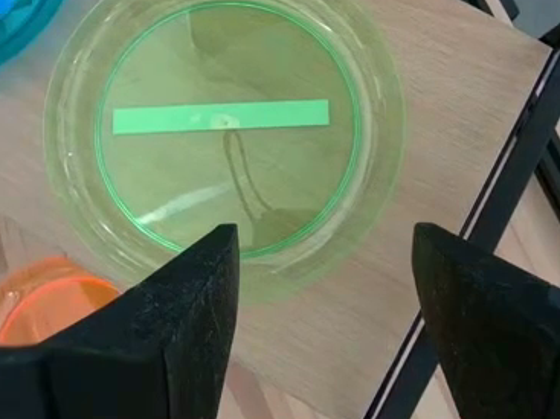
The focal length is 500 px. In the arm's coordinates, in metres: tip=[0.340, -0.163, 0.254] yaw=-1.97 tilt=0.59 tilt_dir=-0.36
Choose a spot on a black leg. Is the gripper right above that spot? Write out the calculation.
Black leg: pixel (518, 156)
Going straight down, the gripper lands at: (314, 253)
Gap right in the picture ≈ 0.087 m
Gap up in the picture ≈ 0.040 m
Picture right, in the arm's axes = (cos(yaw), sin(yaw)) = (cos(-1.97), sin(-1.97)) = (-0.389, -0.921)
Picture up, in the arm's axes = (-sin(yaw), cos(yaw)) = (0.921, -0.389)
Move = gap right * picture right + gap up * picture up = 0.087 * (-0.389, -0.921) + 0.040 * (0.921, -0.389) = (0.003, -0.096) m
Target = tip + move = (0.340, -0.163) + (0.003, -0.096) = (0.343, -0.259) m
Distance to move = sqrt(0.003^2 + (-0.096)^2) = 0.096 m
Lined up (within 0.02 m)? 0.096 >= 0.02, so no
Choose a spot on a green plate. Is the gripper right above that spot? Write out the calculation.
Green plate: pixel (220, 124)
Going straight down, the gripper lands at: (314, 253)
Gap right in the picture ≈ -0.044 m
Gap up in the picture ≈ 0.061 m
Picture right, in the arm's axes = (cos(yaw), sin(yaw)) = (cos(-1.97), sin(-1.97)) = (-0.389, -0.921)
Picture up, in the arm's axes = (-sin(yaw), cos(yaw)) = (0.921, -0.389)
Move = gap right * picture right + gap up * picture up = -0.044 * (-0.389, -0.921) + 0.061 * (0.921, -0.389) = (0.073, 0.017) m
Target = tip + move = (0.340, -0.163) + (0.073, 0.017) = (0.413, -0.146) m
Distance to move = sqrt(0.073^2 + 0.017^2) = 0.075 m
Lined up (within 0.02 m)? 0.075 >= 0.02, so no
